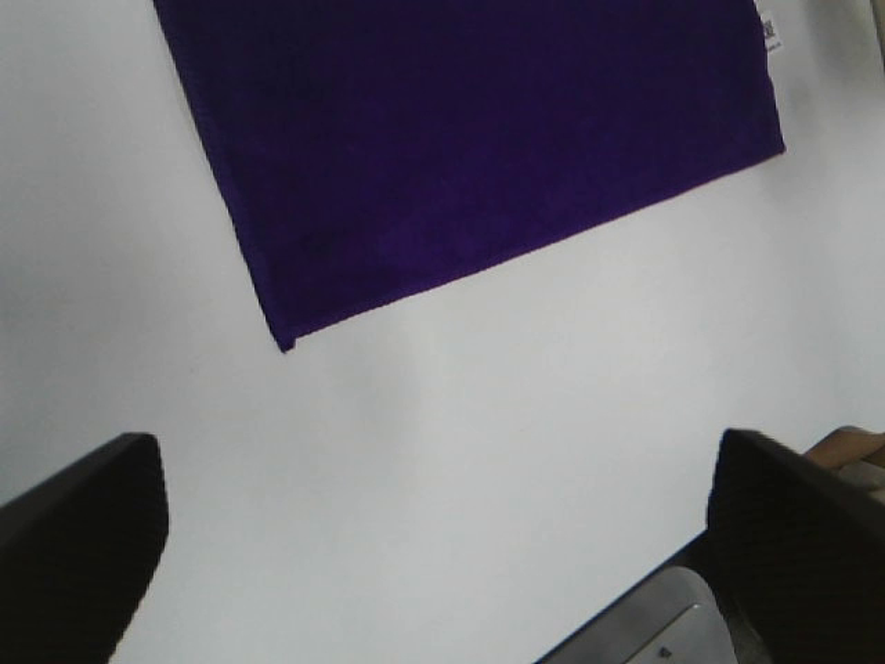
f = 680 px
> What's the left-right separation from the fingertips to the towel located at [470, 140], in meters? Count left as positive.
-0.016
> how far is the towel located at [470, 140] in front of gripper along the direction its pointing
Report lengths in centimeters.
19.4
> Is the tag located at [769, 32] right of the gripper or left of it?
right
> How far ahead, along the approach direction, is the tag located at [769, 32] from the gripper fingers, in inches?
13.0
